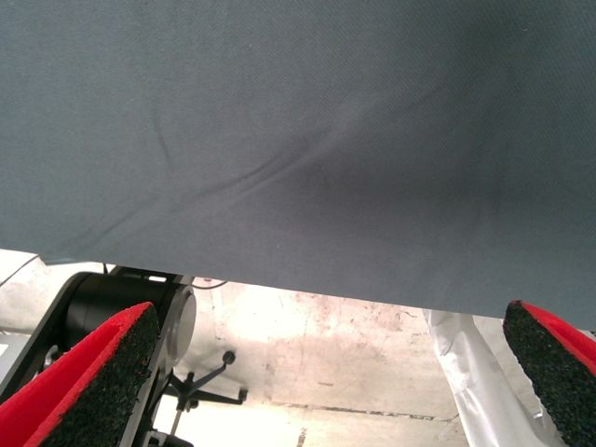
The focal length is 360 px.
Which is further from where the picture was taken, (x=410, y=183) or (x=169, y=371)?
(x=169, y=371)

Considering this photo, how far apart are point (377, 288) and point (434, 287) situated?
0.035m

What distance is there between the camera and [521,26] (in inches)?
5.10

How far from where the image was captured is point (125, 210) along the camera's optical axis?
196 mm

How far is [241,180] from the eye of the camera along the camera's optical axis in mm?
179

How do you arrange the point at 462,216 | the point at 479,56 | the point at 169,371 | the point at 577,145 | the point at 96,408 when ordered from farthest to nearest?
the point at 169,371, the point at 462,216, the point at 577,145, the point at 479,56, the point at 96,408

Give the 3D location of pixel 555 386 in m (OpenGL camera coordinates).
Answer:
(0.055, -0.034, -0.077)

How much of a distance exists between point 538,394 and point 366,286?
142 mm

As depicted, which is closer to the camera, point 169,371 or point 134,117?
point 134,117

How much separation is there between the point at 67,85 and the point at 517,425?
1.119 m

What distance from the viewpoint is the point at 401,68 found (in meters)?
0.142

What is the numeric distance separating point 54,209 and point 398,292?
0.207 metres

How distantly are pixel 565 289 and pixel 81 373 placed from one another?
9.88 inches

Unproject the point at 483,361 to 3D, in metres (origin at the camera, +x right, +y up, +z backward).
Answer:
(0.518, -0.372, -1.006)

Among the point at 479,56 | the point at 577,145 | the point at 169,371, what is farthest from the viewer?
the point at 169,371

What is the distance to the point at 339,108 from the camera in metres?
0.154

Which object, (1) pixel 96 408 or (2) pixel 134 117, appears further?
(2) pixel 134 117

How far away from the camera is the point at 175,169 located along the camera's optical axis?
0.583 ft

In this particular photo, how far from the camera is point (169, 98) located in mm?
155

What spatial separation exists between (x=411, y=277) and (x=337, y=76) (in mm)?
126

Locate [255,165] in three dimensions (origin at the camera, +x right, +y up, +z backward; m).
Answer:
(-0.022, 0.031, -0.174)

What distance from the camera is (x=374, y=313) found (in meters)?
1.730

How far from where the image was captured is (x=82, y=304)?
1.609 feet
